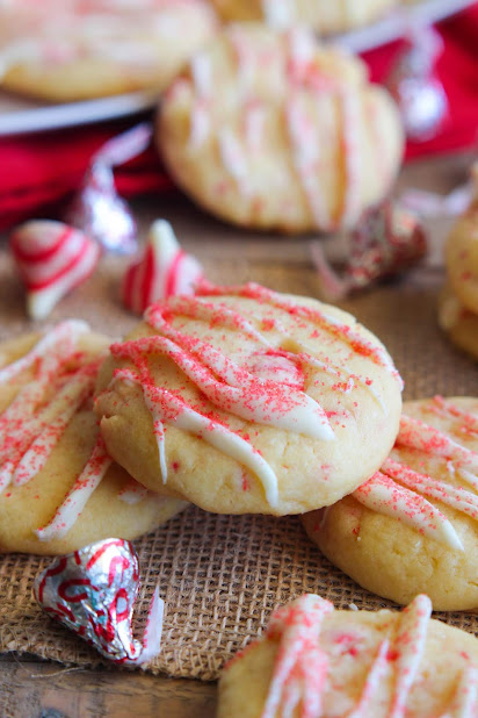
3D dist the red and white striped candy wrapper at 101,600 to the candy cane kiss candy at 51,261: 0.120 m.
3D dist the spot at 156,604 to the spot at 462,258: 0.113 m.
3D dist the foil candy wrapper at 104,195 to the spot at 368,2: 0.109 m.
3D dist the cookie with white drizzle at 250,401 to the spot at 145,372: 0.024 m.
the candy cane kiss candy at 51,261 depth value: 0.317 m.
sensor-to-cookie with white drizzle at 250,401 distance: 0.226 m.
